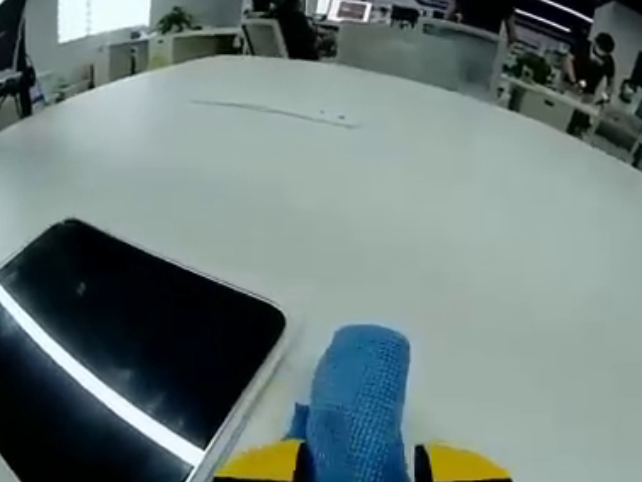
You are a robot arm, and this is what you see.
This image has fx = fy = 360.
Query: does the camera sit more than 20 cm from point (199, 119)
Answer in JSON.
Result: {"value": true}
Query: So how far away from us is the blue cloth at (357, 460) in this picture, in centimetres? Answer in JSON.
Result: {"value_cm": 8.4}
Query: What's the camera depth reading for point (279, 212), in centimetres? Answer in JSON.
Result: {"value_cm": 28.0}
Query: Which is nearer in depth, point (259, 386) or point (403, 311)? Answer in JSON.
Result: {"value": "point (259, 386)"}
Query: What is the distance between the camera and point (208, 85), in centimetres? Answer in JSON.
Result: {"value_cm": 69.0}
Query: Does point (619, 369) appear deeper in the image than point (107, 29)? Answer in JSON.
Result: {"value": false}
